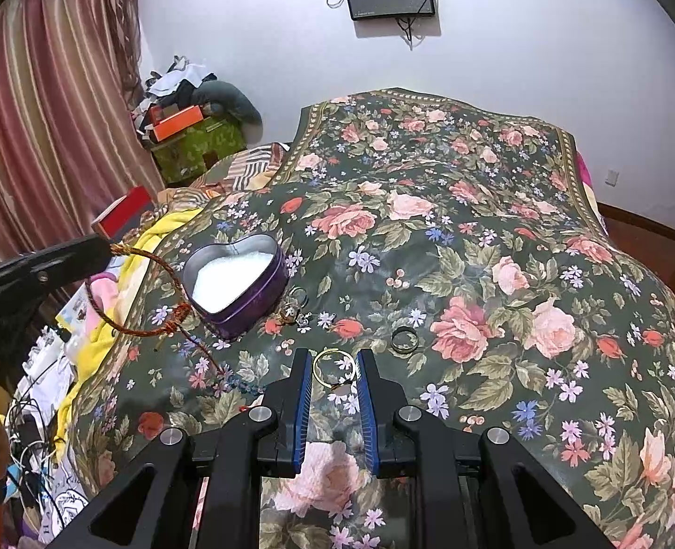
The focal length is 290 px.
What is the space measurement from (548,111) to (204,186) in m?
1.632

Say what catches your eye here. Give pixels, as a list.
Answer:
- striped pink curtain (34,118)

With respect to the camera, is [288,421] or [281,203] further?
[281,203]

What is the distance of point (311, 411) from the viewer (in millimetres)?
177

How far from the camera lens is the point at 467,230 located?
0.244 m

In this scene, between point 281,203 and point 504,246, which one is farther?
point 281,203

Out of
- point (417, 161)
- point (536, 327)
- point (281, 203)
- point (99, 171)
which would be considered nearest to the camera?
point (536, 327)

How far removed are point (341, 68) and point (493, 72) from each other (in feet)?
2.494

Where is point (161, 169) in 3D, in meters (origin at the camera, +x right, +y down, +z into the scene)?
(-1.097, -0.671, 1.494)

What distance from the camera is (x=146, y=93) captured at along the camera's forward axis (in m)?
1.192

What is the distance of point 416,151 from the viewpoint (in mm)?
555

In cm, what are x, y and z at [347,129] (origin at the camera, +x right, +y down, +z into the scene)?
(2.6, -34.3, 62.7)

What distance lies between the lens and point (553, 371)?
0.434ft

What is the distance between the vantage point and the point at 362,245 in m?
0.255

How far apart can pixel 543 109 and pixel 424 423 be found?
159.6 centimetres

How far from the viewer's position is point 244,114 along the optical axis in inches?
57.85

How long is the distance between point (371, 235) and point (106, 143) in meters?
1.862

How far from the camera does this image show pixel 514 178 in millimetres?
517
